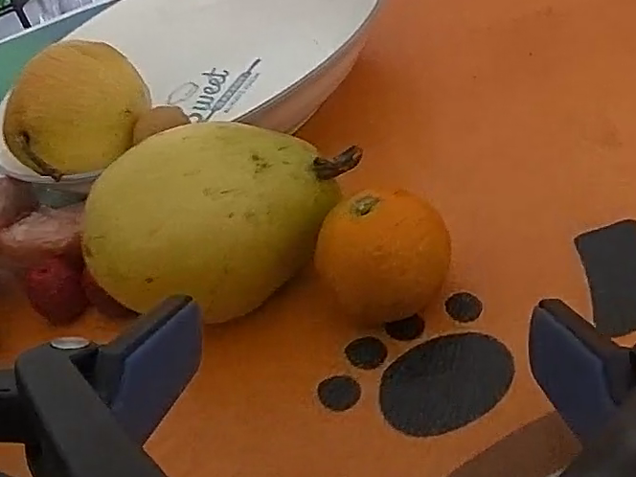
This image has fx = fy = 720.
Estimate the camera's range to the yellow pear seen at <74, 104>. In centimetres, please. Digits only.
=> 26.7
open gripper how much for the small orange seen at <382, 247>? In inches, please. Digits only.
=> 1.4
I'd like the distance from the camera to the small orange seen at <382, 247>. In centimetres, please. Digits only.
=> 18.8
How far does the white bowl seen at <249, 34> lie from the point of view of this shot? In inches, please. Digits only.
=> 14.7
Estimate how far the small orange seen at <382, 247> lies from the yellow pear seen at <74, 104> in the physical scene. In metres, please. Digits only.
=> 0.149
